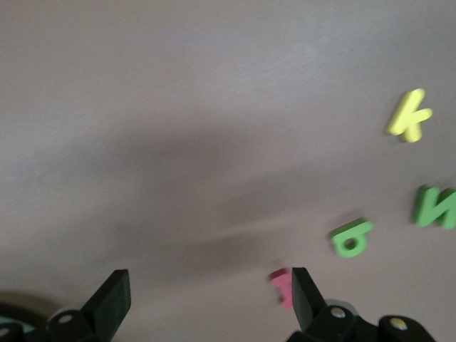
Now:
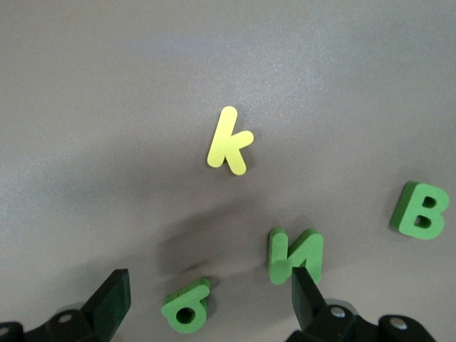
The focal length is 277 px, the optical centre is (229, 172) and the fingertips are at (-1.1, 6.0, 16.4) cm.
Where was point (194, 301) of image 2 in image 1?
[359, 233]
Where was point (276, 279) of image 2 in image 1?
[424, 222]
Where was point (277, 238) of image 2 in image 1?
[432, 191]
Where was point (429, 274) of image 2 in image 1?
out of view
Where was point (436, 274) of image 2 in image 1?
out of view
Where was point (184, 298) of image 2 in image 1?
[352, 230]
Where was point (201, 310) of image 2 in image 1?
[363, 239]
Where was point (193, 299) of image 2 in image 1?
[358, 231]
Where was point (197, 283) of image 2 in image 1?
[361, 220]
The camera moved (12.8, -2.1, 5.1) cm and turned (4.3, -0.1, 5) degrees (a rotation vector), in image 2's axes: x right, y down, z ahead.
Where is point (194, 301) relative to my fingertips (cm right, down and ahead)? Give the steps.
Match in image 1: (359, 233)
Lens distortion: small
With the camera's turn undone = (359, 233) rotated by (-4.3, 0.1, -5) degrees = (368, 243)
Parallax in x = 368 − 194 = 174 px
Pixels from centre = 368 − 229 = 139 px
Depth = (focal length × move right − pixels from centre × move ahead) / parallax = (277 × 12.8 − 139 × 5.1) / 174 = (3545.6 − 708.9) / 174 = 2836.7 / 174 = 16.3 cm
Right of the camera = (x − centre x) × depth / focal length = (194 − 229) × 16.3 / 277 = -2.1 cm
Down from the camera = (y − centre y) × depth / focal length = (301 − 172) × 16.3 / 277 = 7.6 cm
From the fingertips = (right, down, depth) − fingertips = (-2.1, 7.6, 16.3) − (-1.1, 6.0, 16.4) = (-1.0, 1.6, -0.1) cm
If I closed now, would that point be between the fingertips? maybe
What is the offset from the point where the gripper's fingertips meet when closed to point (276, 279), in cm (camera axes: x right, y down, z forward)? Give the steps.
Match in image 1: (424, 222)
Lens distortion: small
With the camera's turn undone = (424, 222) rotated by (-4.3, 0.1, -5) degrees = (432, 226)
Parallax in x = 432 − 276 = 156 px
Pixels from centre = 432 − 229 = 203 px
Depth = (focal length × move right − pixels from centre × move ahead) / parallax = (277 × 12.8 − 203 × 5.1) / 156 = (3545.6 − 1035.3) / 156 = 2510.3 / 156 = 16.1 cm
Right of the camera = (x − centre x) × depth / focal length = (276 − 229) × 16.1 / 277 = 2.7 cm
Down from the camera = (y − centre y) × depth / focal length = (279 − 172) × 16.1 / 277 = 6.2 cm
From the fingertips = (right, down, depth) − fingertips = (2.7, 6.2, 16.1) − (-1.1, 6.0, 16.4) = (3.8, 0.2, -0.3) cm
If I closed now, would that point be between the fingertips? maybe
